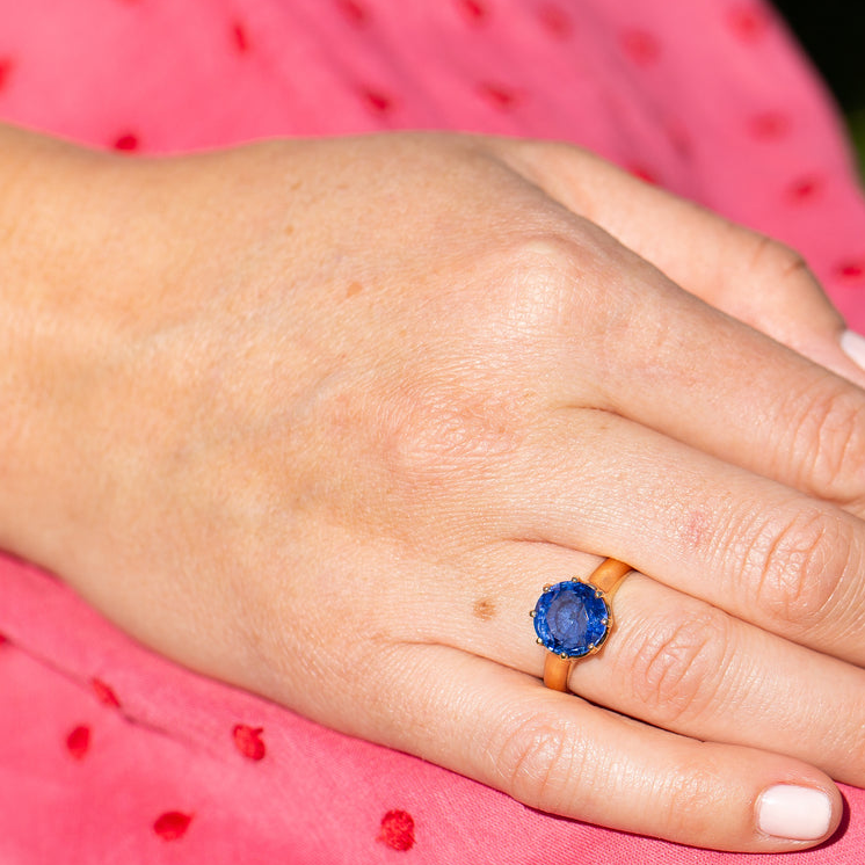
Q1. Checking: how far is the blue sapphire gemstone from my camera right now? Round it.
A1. roughly 29 cm

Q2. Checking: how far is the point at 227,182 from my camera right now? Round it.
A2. roughly 31 cm

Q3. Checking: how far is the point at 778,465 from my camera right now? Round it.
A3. roughly 30 cm

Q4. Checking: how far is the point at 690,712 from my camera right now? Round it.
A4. roughly 29 cm

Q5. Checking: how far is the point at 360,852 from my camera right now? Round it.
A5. roughly 29 cm

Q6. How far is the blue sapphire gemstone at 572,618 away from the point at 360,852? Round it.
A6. roughly 5 cm

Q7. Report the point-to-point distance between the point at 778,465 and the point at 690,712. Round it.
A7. roughly 4 cm

